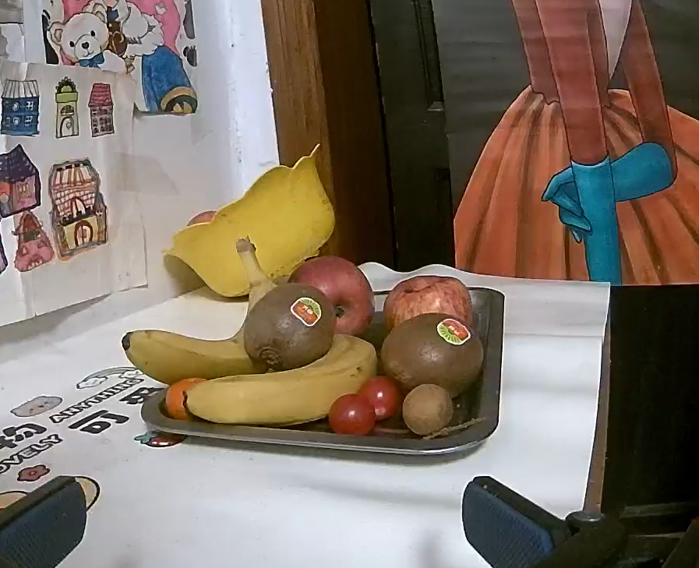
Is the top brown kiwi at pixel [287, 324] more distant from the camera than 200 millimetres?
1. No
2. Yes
2.
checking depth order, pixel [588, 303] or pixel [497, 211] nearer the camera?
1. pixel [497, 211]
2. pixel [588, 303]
2.
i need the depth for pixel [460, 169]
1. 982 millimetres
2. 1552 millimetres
1.
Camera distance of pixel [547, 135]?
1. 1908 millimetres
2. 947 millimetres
2.
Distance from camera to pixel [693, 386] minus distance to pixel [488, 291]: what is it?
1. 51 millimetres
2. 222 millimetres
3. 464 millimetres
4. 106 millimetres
3.
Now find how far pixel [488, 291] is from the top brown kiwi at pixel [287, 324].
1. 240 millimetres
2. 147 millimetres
1.
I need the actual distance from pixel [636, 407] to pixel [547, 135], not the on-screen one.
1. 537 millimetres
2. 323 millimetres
1.
